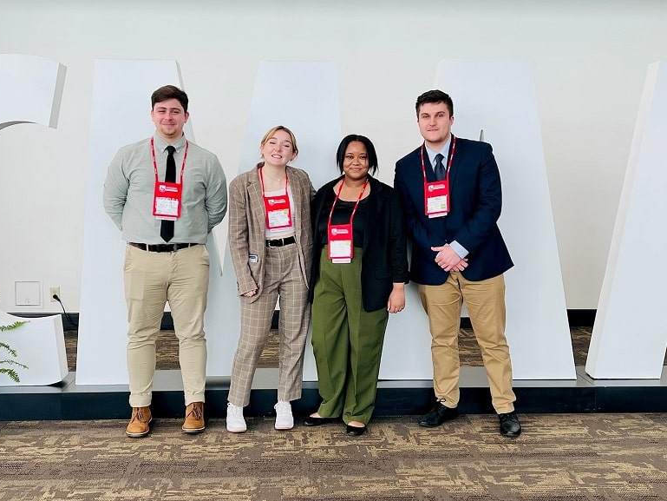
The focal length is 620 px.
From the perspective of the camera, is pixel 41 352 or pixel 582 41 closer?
pixel 41 352

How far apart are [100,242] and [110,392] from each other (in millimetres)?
769

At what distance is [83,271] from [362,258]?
58.5 inches

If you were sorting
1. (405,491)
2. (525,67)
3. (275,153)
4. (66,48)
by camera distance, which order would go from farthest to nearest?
1. (66,48)
2. (525,67)
3. (275,153)
4. (405,491)

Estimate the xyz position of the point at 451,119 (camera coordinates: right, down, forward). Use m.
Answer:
(0.55, -0.61, 2.91)

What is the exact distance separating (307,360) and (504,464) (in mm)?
1167

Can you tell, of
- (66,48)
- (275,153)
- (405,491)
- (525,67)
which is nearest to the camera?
(405,491)

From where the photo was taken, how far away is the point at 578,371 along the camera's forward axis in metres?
3.63

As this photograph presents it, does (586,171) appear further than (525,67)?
Yes

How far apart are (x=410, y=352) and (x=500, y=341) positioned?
1.80 ft

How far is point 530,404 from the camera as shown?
10.7 ft

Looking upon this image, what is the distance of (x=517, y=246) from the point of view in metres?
3.37

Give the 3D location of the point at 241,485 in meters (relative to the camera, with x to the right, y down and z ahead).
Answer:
(-0.35, 0.91, 2.39)

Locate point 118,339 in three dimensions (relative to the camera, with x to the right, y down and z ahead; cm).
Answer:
(-113, 47, 324)

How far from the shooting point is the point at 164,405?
124 inches

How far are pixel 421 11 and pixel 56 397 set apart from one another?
406cm

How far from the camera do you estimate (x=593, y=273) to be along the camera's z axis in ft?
18.2

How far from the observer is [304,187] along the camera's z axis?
2.95m

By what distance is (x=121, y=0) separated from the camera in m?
5.07

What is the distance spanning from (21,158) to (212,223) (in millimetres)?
2977

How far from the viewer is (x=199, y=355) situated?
299 cm

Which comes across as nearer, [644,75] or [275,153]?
[275,153]

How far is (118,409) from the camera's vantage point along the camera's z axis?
3117mm
